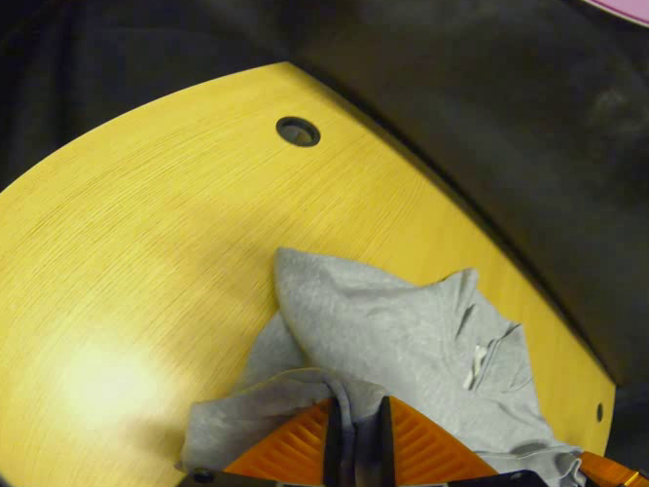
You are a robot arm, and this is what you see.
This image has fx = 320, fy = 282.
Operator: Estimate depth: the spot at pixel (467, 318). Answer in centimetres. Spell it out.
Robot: twenty-six centimetres
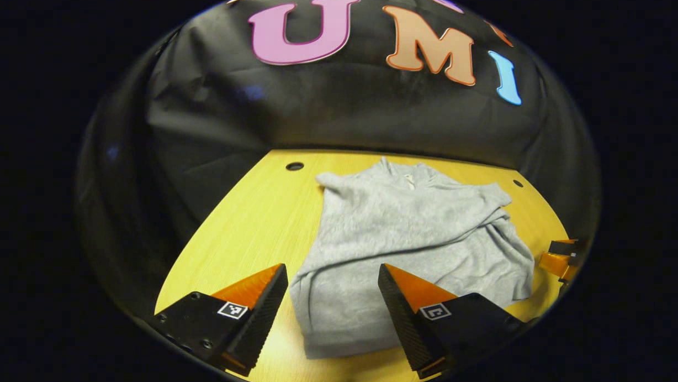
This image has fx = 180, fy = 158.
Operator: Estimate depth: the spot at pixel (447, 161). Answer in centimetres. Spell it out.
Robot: fifty-three centimetres
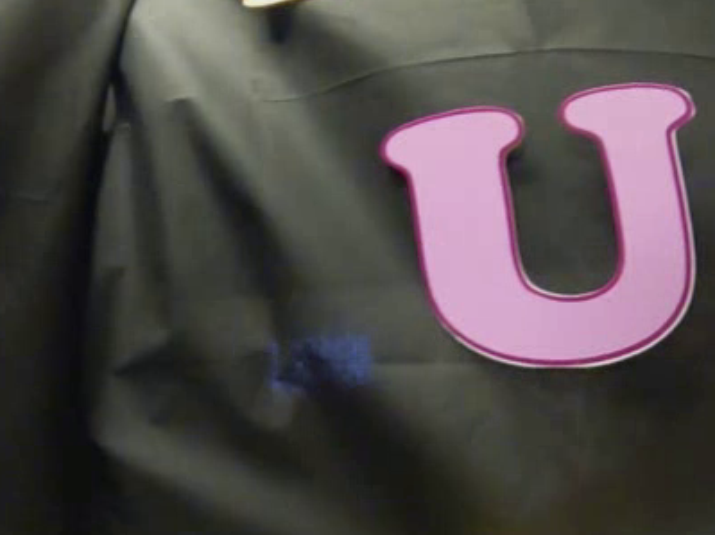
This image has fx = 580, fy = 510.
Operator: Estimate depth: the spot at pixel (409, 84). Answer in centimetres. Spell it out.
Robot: sixty-six centimetres
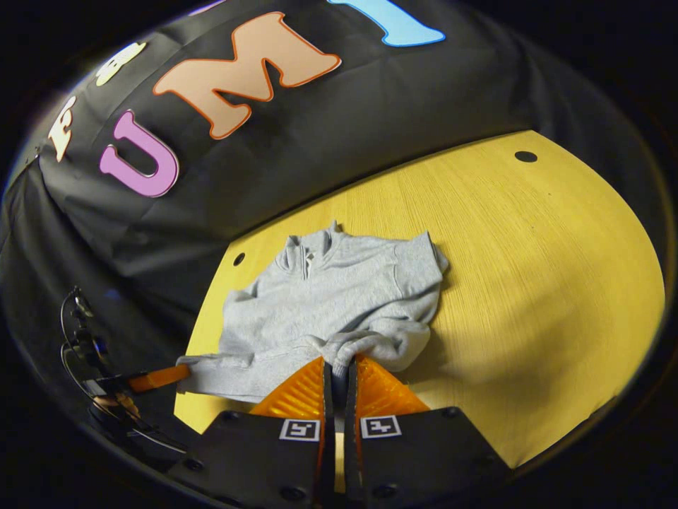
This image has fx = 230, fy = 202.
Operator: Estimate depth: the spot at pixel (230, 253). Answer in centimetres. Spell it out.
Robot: seventy-two centimetres
